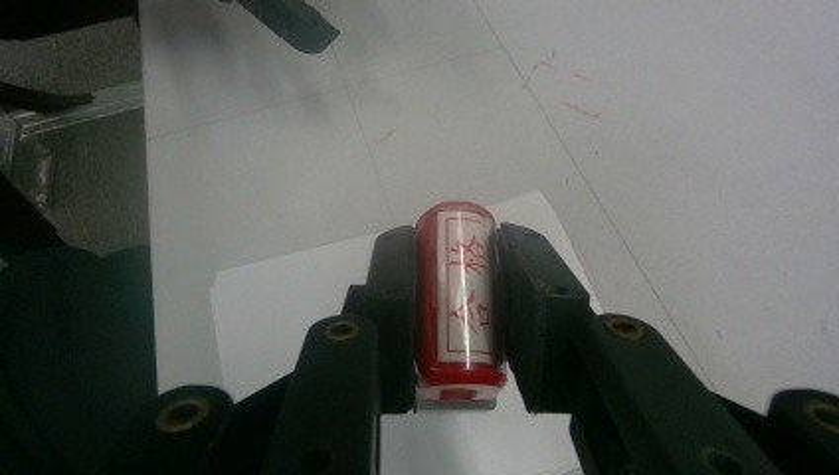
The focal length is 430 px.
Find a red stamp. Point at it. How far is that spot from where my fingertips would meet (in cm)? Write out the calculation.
Where the fingertips would meet: at (452, 262), depth: about 11.2 cm
Red stamp: at (456, 287), depth: about 9.3 cm
Forward = object depth - fingertip depth = 9.3 - 11.2 = -1.9 cm
Right of the fingertips: about -0.1 cm
Down from the fingertips: about 0.4 cm
Total distance = sqrt(forward^2 + right^2 + down^2) = sqrt((-1.9)^2 + (-0.1)^2 + 0.4^2) = 1.9 cm
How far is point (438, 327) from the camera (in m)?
0.090
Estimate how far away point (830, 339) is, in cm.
16.5
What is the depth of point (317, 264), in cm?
18.3
